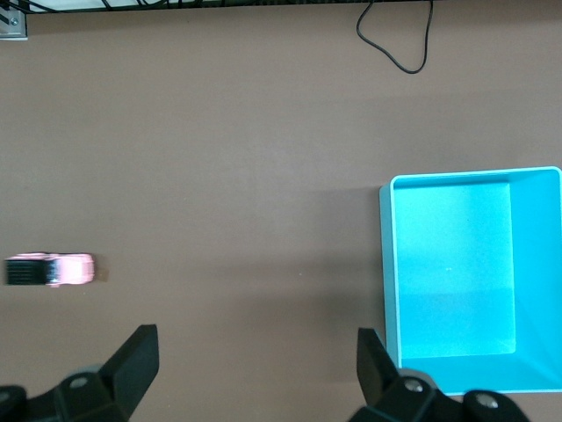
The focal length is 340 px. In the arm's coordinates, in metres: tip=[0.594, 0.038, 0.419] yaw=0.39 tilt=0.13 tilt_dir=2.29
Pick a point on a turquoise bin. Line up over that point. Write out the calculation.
Turquoise bin: at (386, 281)
Going straight down, the gripper lands at: (285, 249)
Offset right in the picture: about 0.165 m
Offset up in the picture: about -0.052 m
Picture right, in the arm's axes = (cos(yaw), sin(yaw)) = (cos(0.39), sin(0.39)) = (0.925, 0.380)
Picture up, in the arm's axes = (-sin(yaw), cos(yaw)) = (-0.380, 0.925)
Move = offset right * picture right + offset up * picture up = 0.165 * (0.925, 0.380) + (-0.052) * (-0.380, 0.925) = (0.172, 0.015) m
Goal = tip + move = (0.594, 0.038) + (0.172, 0.015) = (0.766, 0.053) m
Length of the move = sqrt(0.172^2 + 0.015^2) = 0.173 m
Lined up before the move (within 0.02 m)? 0.173 >= 0.02, so no
